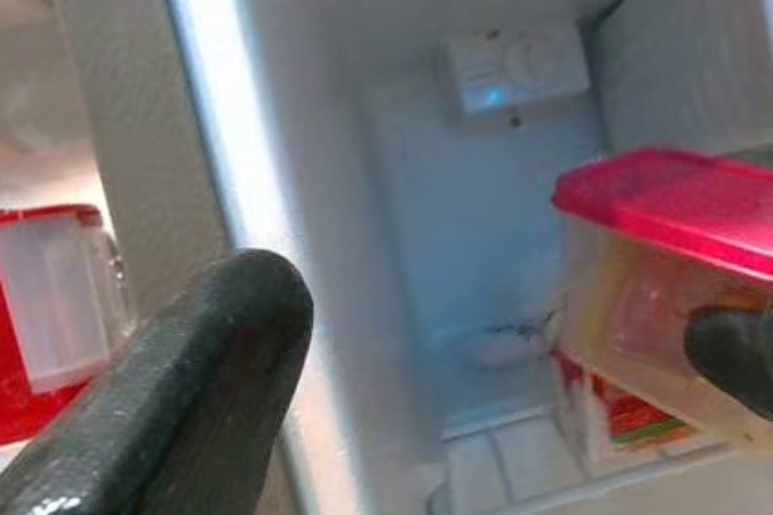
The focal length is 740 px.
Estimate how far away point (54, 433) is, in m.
0.061
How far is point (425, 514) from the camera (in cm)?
26.2
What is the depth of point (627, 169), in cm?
25.1
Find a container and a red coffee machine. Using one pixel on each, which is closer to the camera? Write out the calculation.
Container: at (673, 231), depth ≈ 20.6 cm
Red coffee machine: at (22, 286), depth ≈ 83.2 cm
Comparison: 20.6 < 83.2
Answer: container
